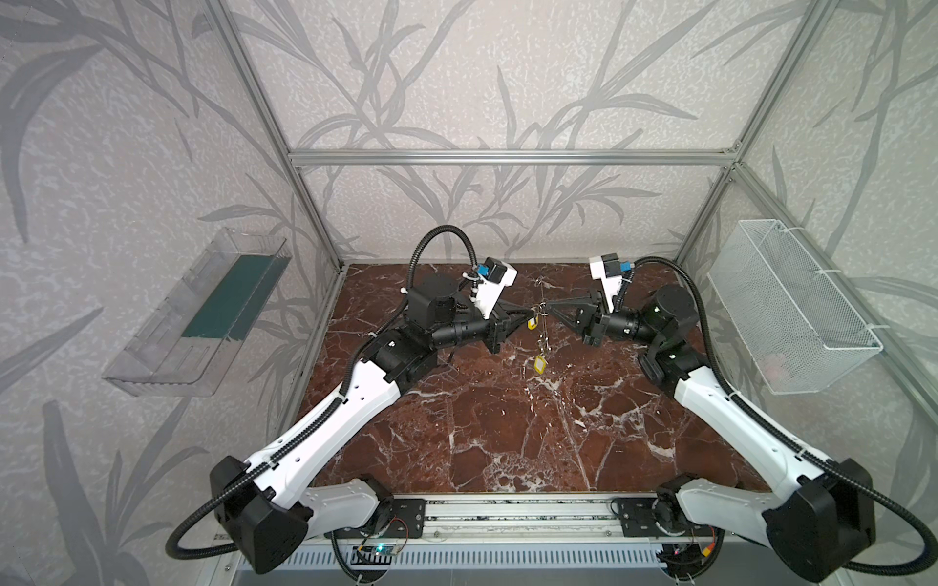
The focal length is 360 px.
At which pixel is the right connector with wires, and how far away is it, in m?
(707, 551), 0.707 m
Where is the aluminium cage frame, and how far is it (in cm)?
(831, 270), 70.9 cm
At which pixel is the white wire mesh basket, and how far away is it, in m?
(796, 340), 0.789 m
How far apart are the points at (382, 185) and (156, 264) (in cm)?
57.5
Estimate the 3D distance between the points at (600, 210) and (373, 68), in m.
0.73
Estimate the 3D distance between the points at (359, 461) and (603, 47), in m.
1.09
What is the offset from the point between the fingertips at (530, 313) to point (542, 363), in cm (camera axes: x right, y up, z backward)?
2.2, -9.2, -0.7
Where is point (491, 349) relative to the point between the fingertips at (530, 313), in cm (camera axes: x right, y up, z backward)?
-7.0, -5.6, 6.4
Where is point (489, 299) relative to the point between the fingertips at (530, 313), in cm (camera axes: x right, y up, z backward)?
-7.4, 2.6, 7.8
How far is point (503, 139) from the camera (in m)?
0.96
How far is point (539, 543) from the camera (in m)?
0.73
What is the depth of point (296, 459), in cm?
40.9
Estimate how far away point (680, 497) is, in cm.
63.5
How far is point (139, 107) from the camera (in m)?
0.58
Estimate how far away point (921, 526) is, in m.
0.37
